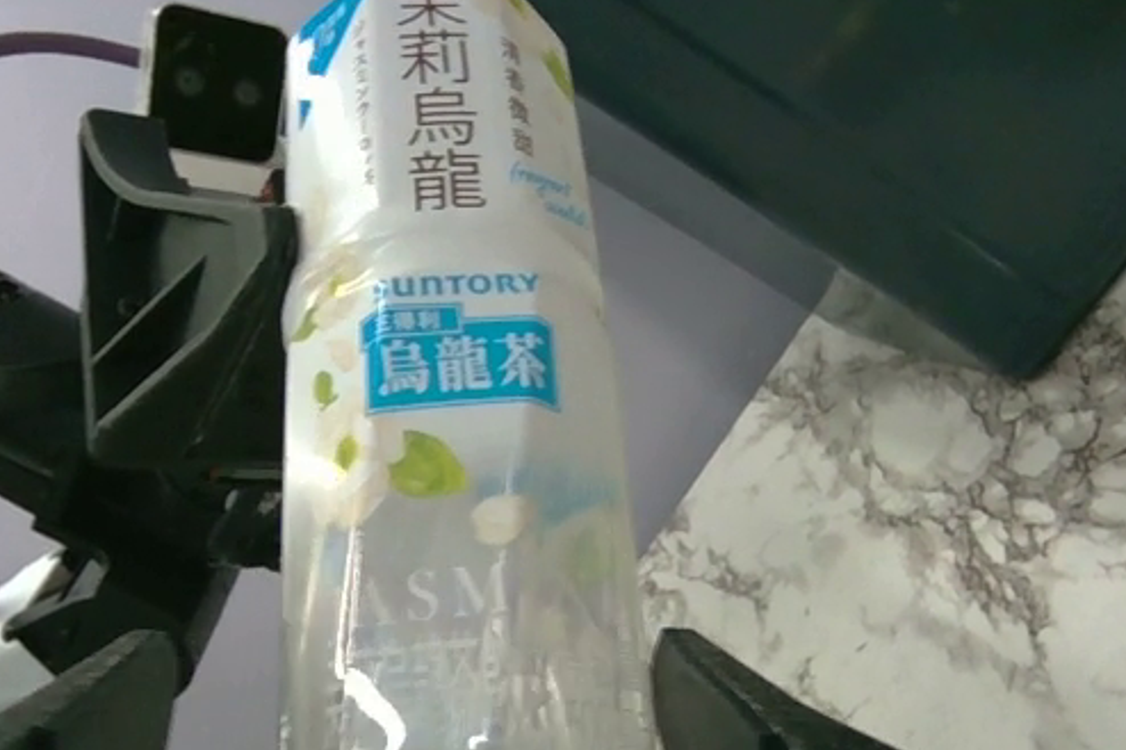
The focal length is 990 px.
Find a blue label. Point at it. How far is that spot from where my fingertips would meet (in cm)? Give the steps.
Where the fingertips would meet: pixel (408, 646), depth ≈ 14.9 cm
Blue label: pixel (450, 359), depth ≈ 15.3 cm
Forward = object depth - fingertip depth = 15.3 - 14.9 = 0.4 cm
Right of the fingertips ≈ 0.6 cm
Down from the fingertips ≈ -4.4 cm
Total distance = sqrt(forward^2 + right^2 + down^2) = sqrt(0.4^2 + 0.6^2 + (-4.4)^2) = 4.5 cm
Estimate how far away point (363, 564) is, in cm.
14.4
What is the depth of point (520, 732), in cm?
13.3
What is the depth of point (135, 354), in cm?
23.3
